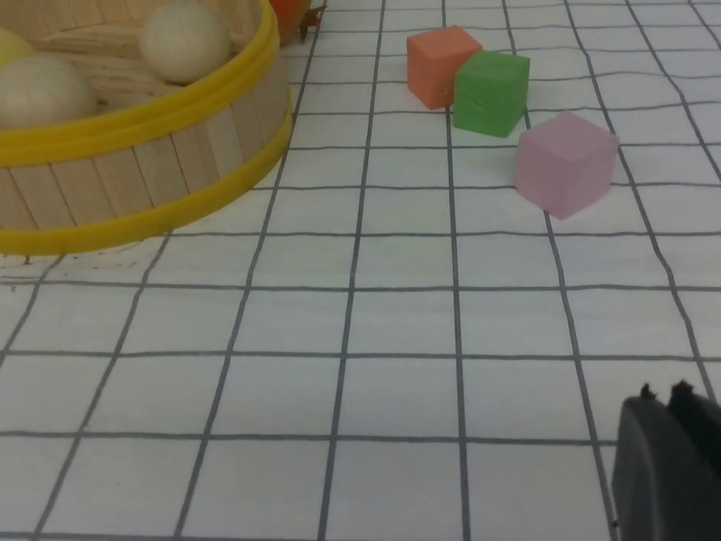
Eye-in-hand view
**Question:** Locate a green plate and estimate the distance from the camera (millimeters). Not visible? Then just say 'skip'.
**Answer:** skip

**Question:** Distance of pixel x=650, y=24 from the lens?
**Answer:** About 483 millimetres.

